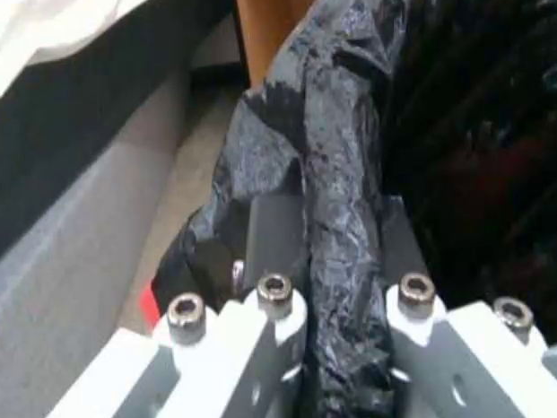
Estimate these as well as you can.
Report the depth value at pixel (84, 140). Give it in cm. No need to be exact. Number only.
Answer: 55
I'd like to know the distance between pixel (101, 269) and pixel (143, 10). Give it in cm. No need to be exact. Number only.
Answer: 28
What is the Euclidean distance between pixel (84, 140) and pixel (367, 58) in cm? No need to be exact. Number only.
Answer: 49
Would you say pixel (366, 12) lies more than 20 centimeters from where the camera is? Answer yes or no.
Answer: no
Looking at this photo, is pixel (153, 229) farther from the camera than pixel (516, 151)? Answer yes or no.
Answer: yes
When you look at this picture and think about how far things are from the camera, which would you say is nearer, pixel (367, 58) or pixel (143, 10)?
Answer: pixel (367, 58)
Find the distance between pixel (101, 269) and the camera. Give it in cm. No need to be exact. Number only.
Answer: 59
